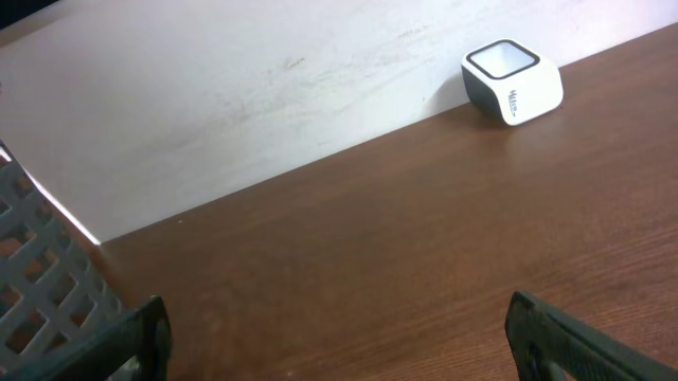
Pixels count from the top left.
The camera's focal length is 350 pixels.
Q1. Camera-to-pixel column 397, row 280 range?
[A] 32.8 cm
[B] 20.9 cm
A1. A

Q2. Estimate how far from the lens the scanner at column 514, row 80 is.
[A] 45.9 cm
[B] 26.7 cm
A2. A

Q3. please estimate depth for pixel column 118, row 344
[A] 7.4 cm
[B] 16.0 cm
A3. A

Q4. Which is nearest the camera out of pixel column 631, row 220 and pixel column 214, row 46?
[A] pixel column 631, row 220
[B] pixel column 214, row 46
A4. A

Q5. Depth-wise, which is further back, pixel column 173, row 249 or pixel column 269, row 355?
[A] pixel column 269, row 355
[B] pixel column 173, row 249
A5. B

